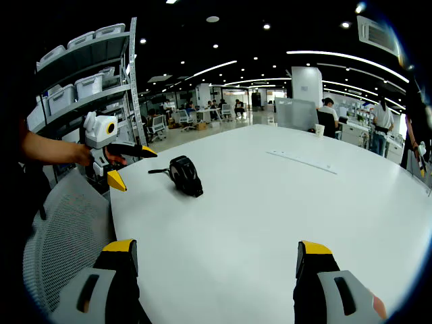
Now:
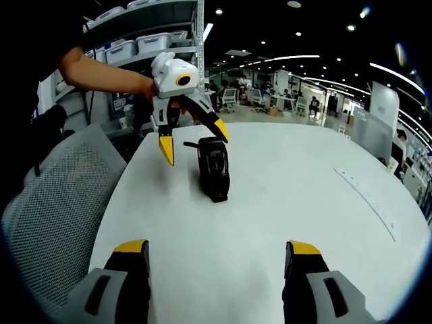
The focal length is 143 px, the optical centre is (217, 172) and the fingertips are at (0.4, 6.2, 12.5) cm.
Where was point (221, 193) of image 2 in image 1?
[198, 189]
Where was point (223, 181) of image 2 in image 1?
[197, 182]
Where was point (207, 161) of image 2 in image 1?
[183, 171]
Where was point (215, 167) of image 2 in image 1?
[191, 173]
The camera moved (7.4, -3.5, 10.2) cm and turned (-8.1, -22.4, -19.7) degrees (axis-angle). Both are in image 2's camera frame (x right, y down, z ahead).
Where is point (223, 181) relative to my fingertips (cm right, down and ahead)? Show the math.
Same point in image 1: (197, 182)
Lens distortion: small
Corrected for the turn = (197, 182) rotated by (8.1, 22.4, 19.7) degrees = (254, 164)
Parallax in x = 254 - 223 = 31 px
Pixels from centre = 254 - 217 = 37 px
Depth = (focal length · move right - pixels from centre · move ahead) / parallax = (143 · 7.4 - 37 · 10.2) / 31 = (1058.2 - 377.4) / 31 = 680.8 / 31 = 22.0 cm
Right of the camera = (x - centre x) · depth / focal length = (223 - 217) · 22.0 / 143 = 0.9 cm
Down from the camera = (y - centre y) · depth / focal length = (181 - 172) · 22.0 / 143 = 1.4 cm
Offset = (right, down, depth) - fingertips = (0.9, 1.4, 22.0) - (0.4, 6.2, 12.5) = (0.5, -4.8, 9.5) cm
Between the fingers? no
